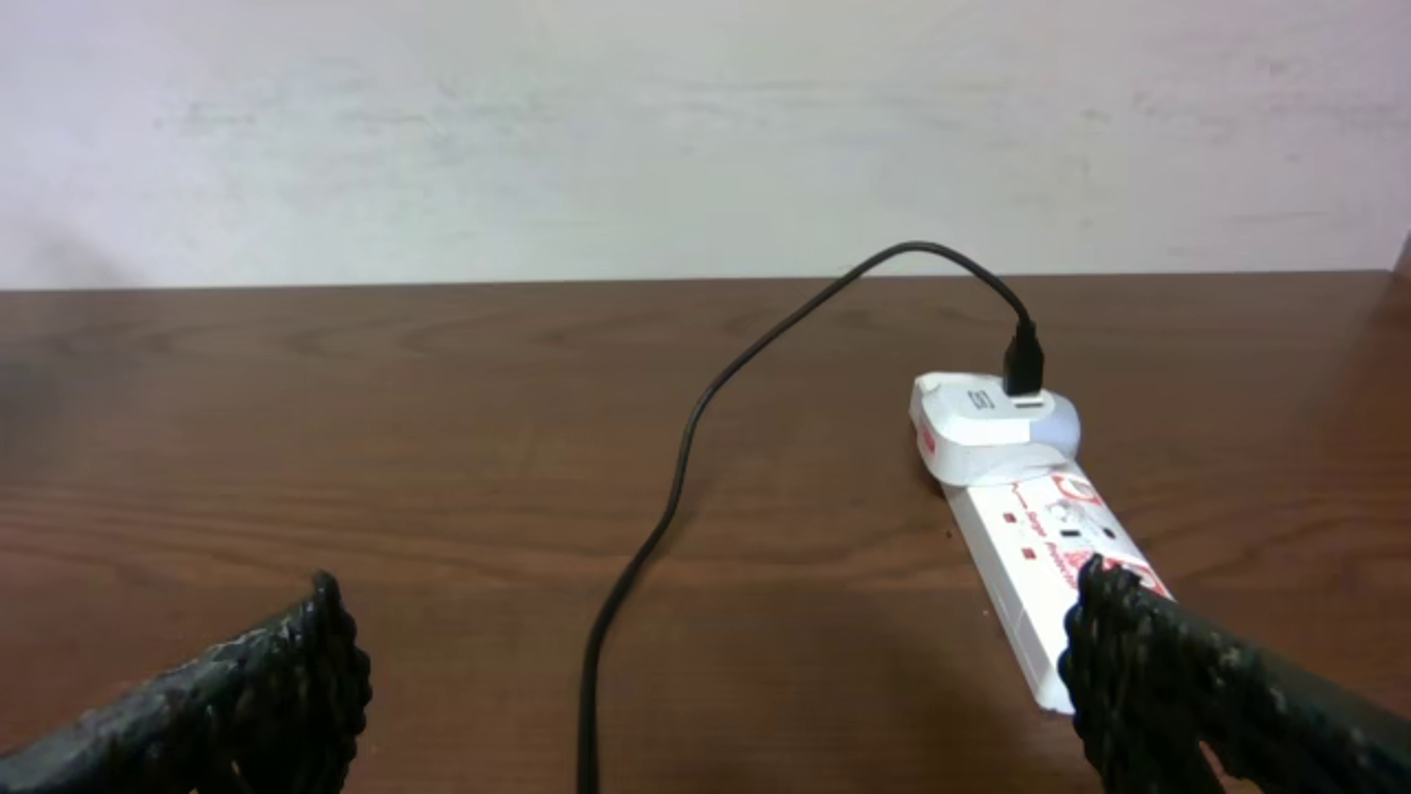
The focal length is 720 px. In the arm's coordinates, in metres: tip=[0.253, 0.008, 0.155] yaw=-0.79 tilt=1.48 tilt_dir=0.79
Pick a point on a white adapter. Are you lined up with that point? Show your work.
White adapter: pixel (995, 420)
Where the gripper would land if it went straight down: below the picture
Gap right in the picture ~ 0.129 m
Gap up in the picture ~ 0.214 m
Picture right, in the arm's axes = (cos(yaw), sin(yaw)) = (cos(-0.79), sin(-0.79)) = (0.704, -0.710)
Picture up, in the arm's axes = (-sin(yaw), cos(yaw)) = (0.710, 0.704)
Move = gap right * picture right + gap up * picture up = 0.129 * (0.704, -0.710) + 0.214 * (0.710, 0.704) = (0.243, 0.059) m
Target = tip + move = (0.253, 0.008) + (0.243, 0.059) = (0.496, 0.067) m
Length of the move = sqrt(0.243**2 + 0.059**2) = 0.250 m
Lined up (within 0.02 m)? 0.250 >= 0.02, so no
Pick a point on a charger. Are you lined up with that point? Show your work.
Charger: pixel (686, 462)
Where the gripper would land if it went straight down: below the picture
Gap right in the picture ~ -0.016 m
Gap up in the picture ~ 0.259 m
Picture right, in the arm's axes = (cos(yaw), sin(yaw)) = (cos(-0.79), sin(-0.79)) = (0.704, -0.710)
Picture up, in the arm's axes = (-sin(yaw), cos(yaw)) = (0.710, 0.704)
Move = gap right * picture right + gap up * picture up = -0.016 * (0.704, -0.710) + 0.259 * (0.710, 0.704) = (0.173, 0.194) m
Target = tip + move = (0.253, 0.008) + (0.173, 0.194) = (0.426, 0.202) m
Length of the move = sqrt(0.173**2 + 0.194**2) = 0.260 m
Lined up (within 0.02 m)? 0.260 >= 0.02, so no
